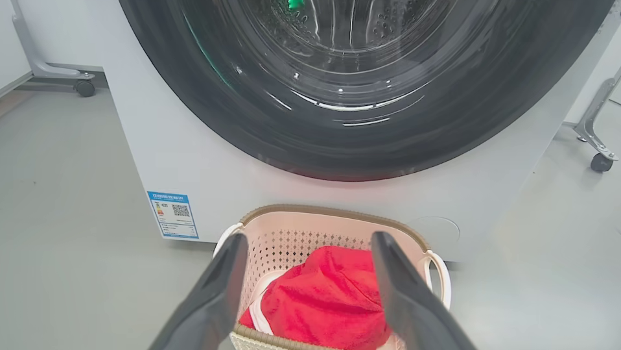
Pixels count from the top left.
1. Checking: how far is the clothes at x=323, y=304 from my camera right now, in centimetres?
Roughly 37.7 cm from the viewpoint.
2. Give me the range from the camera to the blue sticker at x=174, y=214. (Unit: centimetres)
Around 47.7 cm.
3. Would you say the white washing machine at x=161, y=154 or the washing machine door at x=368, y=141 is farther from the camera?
The more distant is the white washing machine.
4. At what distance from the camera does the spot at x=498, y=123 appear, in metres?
I'd estimate 0.318 m.
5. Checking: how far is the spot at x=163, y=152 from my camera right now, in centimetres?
The camera is 40.0 cm from the spot at x=163, y=152.
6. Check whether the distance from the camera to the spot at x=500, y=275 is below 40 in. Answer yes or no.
yes
